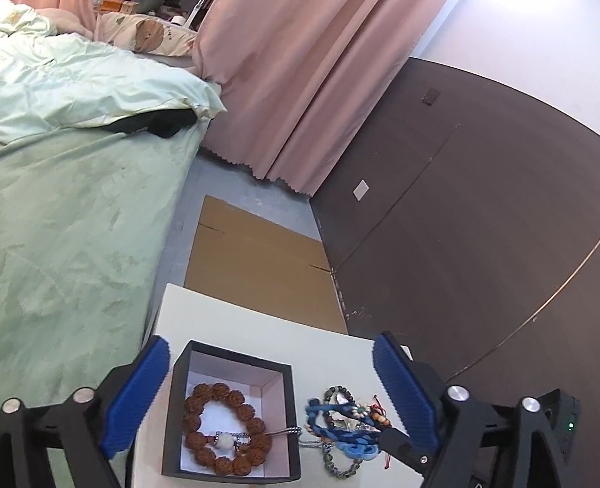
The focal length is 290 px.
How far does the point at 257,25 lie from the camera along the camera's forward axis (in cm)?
113.7

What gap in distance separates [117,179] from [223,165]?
133.5 cm

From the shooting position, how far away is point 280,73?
4.282 feet

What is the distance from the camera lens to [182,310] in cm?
31.1

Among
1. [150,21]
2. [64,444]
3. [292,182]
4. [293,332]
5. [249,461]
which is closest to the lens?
[64,444]

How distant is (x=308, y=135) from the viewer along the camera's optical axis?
1.58 m

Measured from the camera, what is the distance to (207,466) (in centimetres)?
18.7

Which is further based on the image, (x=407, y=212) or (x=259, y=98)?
(x=259, y=98)

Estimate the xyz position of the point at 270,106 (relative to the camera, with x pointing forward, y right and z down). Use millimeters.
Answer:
(1446, -146, -753)

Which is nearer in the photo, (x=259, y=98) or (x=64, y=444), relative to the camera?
(x=64, y=444)

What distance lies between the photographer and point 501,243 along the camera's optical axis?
2.395 feet

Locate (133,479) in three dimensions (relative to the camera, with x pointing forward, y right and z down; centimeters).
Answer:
(14.7, -13.2, 19.4)

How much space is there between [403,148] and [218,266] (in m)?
1.00

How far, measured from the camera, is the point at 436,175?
1052 mm

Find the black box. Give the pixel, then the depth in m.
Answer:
(229, 420), 0.243 m

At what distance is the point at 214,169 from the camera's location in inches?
62.23

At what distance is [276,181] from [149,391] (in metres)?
1.90

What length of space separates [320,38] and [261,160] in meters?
0.79
